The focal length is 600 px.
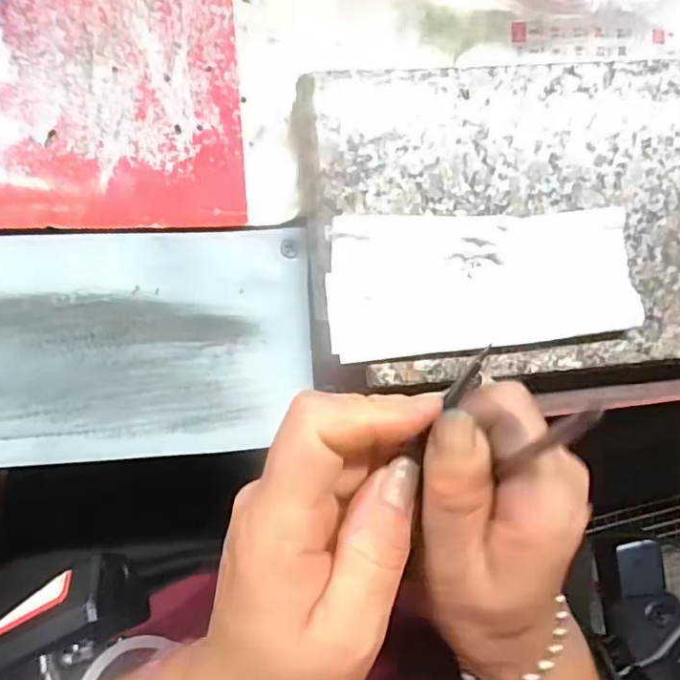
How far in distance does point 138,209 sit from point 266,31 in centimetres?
9.6

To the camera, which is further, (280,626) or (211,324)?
(211,324)

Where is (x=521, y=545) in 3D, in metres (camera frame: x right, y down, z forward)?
(0.058, 0.066, 0.181)

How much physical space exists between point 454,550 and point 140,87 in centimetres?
22.7

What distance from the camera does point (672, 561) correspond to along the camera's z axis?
2.150 ft

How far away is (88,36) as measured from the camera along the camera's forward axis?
26.7 cm

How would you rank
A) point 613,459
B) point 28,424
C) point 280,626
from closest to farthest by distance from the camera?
1. point 280,626
2. point 28,424
3. point 613,459

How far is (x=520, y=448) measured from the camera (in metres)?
0.180

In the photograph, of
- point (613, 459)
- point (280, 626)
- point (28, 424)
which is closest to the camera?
point (280, 626)

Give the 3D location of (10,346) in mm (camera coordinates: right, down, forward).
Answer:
(-132, 4, 254)

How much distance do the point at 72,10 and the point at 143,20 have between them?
28 mm

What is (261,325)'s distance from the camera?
0.261 metres

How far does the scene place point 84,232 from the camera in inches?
10.30

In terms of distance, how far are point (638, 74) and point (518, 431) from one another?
0.184 m

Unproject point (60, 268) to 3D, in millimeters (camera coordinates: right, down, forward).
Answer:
(-113, -28, 257)

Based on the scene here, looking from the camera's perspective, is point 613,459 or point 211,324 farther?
point 613,459

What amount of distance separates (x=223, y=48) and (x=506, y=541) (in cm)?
23.3

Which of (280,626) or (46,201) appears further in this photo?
(46,201)

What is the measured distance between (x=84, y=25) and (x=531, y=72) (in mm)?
189

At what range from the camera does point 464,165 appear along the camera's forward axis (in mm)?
254

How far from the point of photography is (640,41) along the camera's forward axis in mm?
289

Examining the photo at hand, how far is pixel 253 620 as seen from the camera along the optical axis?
0.173 m

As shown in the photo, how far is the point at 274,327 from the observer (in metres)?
0.261
